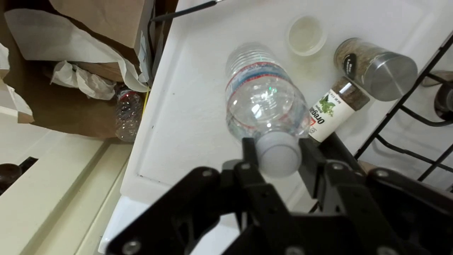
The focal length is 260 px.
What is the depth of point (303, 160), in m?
0.156
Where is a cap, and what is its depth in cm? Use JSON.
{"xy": [281, 159], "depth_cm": 15.4}
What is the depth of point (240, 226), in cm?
11.5
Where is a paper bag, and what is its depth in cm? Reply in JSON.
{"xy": [78, 116], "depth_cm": 58.4}
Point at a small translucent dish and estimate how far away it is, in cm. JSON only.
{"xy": [306, 35], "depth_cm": 30.2}
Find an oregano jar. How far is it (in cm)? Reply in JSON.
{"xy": [336, 111], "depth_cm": 31.3}
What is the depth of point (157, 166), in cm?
40.3
